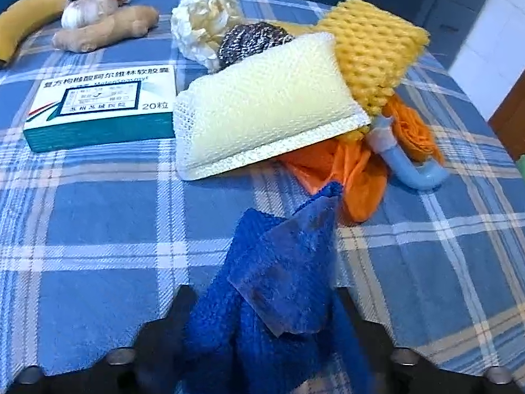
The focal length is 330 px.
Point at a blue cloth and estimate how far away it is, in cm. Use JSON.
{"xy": [255, 337], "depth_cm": 9.2}
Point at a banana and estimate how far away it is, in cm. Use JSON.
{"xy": [38, 8], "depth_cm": 21.5}
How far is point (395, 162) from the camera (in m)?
0.17
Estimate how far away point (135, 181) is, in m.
0.15
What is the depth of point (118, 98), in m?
0.16
